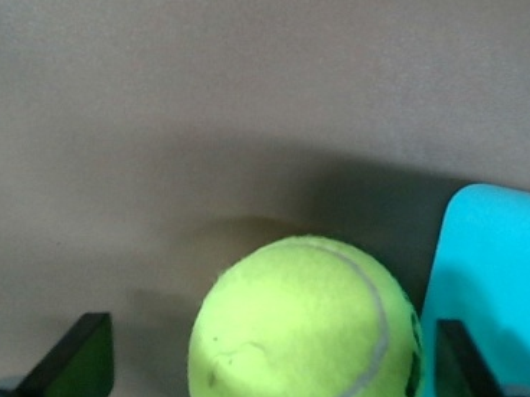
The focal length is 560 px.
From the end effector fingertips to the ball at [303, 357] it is 1.3 in.
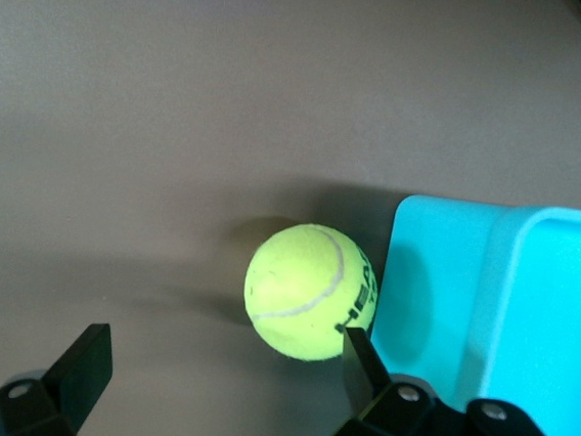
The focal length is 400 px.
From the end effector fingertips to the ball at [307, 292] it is 1.5 in.
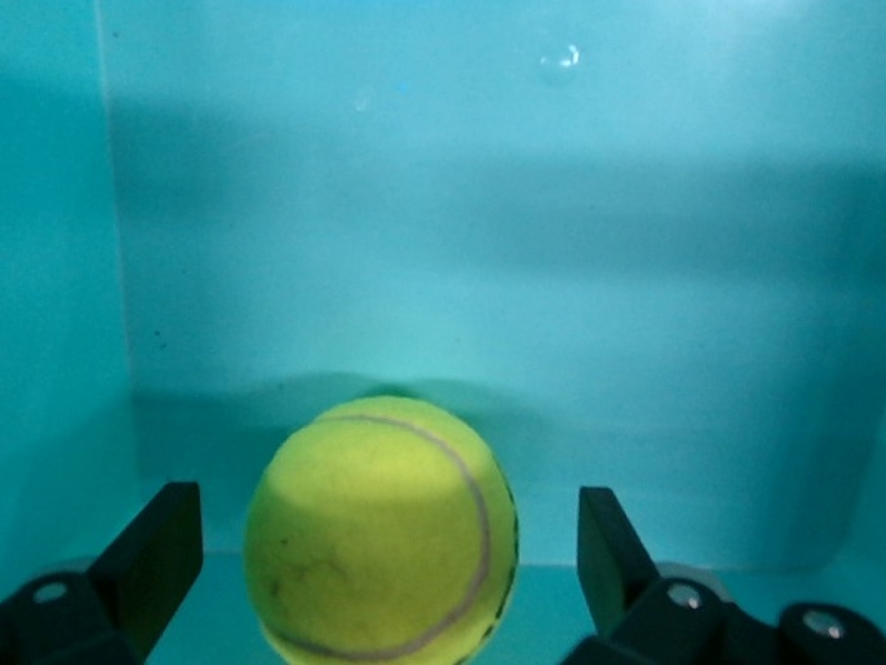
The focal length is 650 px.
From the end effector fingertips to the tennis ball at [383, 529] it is 1.0 in.
